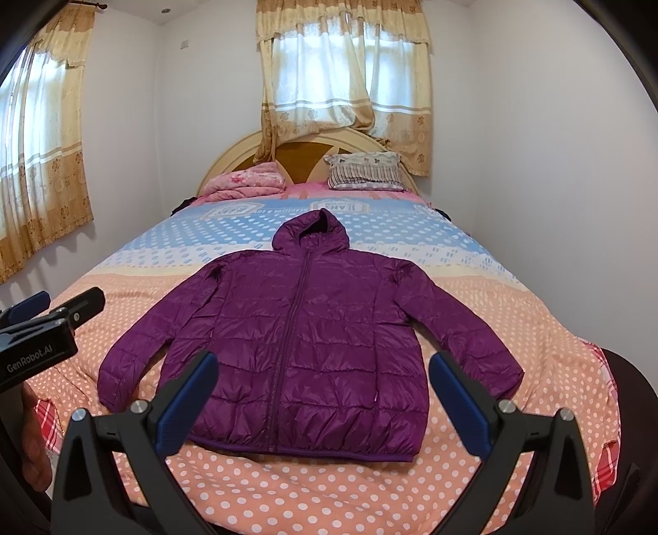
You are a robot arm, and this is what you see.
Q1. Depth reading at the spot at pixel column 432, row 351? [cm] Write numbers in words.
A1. Thirty-four centimetres.

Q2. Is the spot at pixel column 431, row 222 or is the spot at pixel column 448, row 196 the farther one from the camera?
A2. The spot at pixel column 448, row 196.

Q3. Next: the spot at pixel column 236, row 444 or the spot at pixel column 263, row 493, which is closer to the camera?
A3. The spot at pixel column 263, row 493.

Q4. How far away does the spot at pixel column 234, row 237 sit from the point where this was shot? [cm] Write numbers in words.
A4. Eighty-four centimetres.

